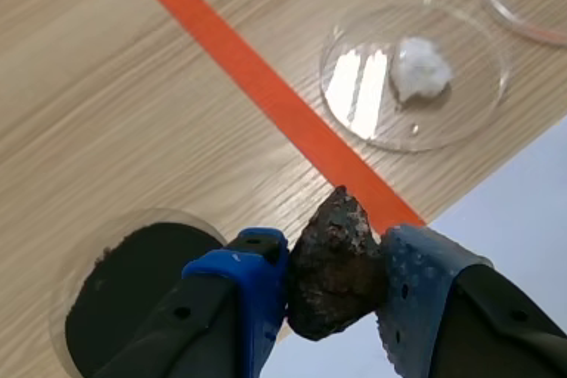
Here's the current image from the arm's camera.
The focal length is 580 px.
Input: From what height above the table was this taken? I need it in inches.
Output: 9.5
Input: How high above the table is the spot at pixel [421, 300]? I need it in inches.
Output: 5.0
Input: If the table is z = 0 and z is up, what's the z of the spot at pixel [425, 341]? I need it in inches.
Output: 4.8
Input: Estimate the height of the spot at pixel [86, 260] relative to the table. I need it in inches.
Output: 0.0
